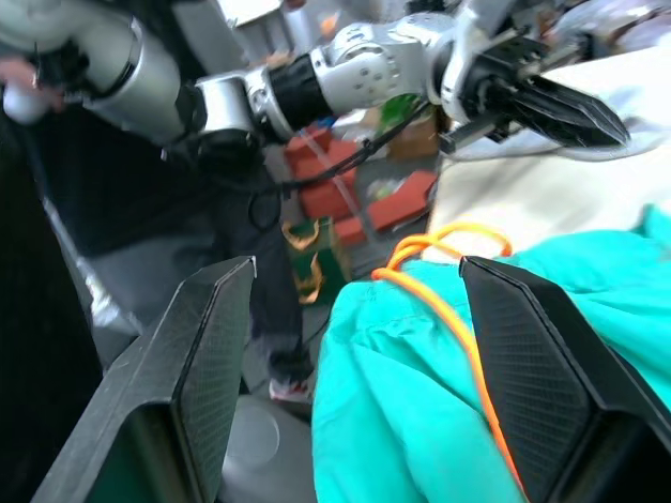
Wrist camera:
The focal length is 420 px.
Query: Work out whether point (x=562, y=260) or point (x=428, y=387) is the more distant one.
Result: Point (x=562, y=260).
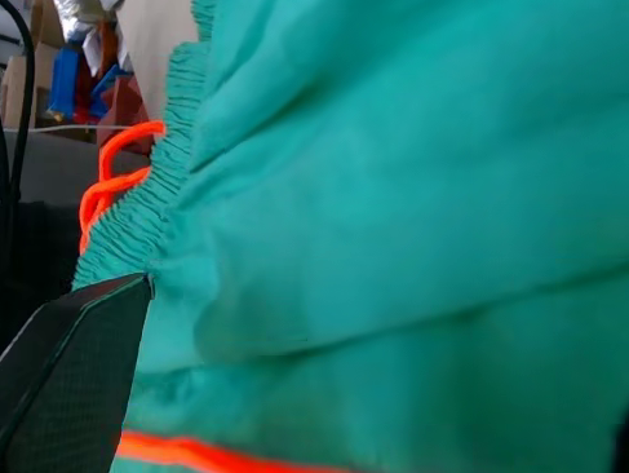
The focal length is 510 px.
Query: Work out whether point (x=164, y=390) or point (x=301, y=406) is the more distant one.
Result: Point (x=164, y=390).
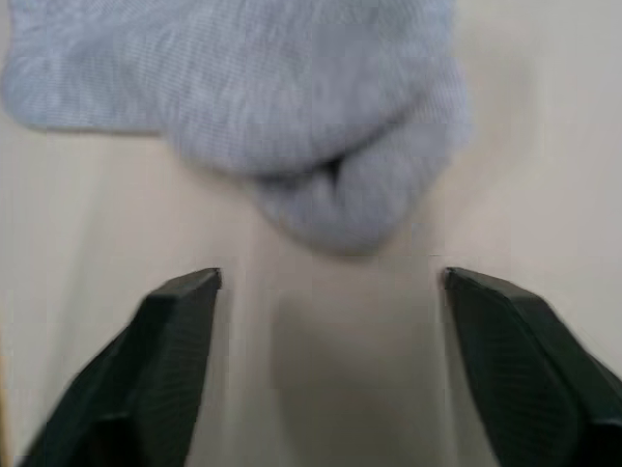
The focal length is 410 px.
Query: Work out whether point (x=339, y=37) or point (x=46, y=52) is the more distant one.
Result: Point (x=46, y=52).
